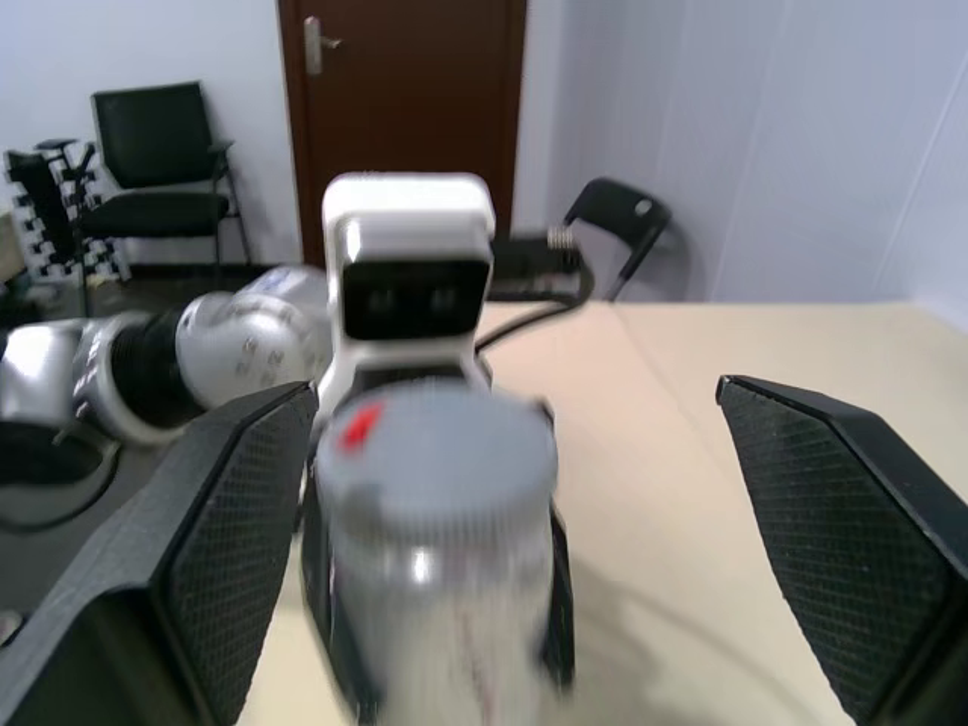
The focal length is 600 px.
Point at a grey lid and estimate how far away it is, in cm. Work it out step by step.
Pixel: (451, 457)
Edges: (317, 470), (555, 444)
Apparent size = sqrt((555 - 317)^2 + (470 - 444)^2) = 239 px
True size ≈ 4.5 cm
Depth = focal length * true size / apparent size = 600 * 4.5 / 239 = 11.3 cm
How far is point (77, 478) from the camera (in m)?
0.29
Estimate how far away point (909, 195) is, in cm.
72.4
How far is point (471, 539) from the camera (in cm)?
9.7
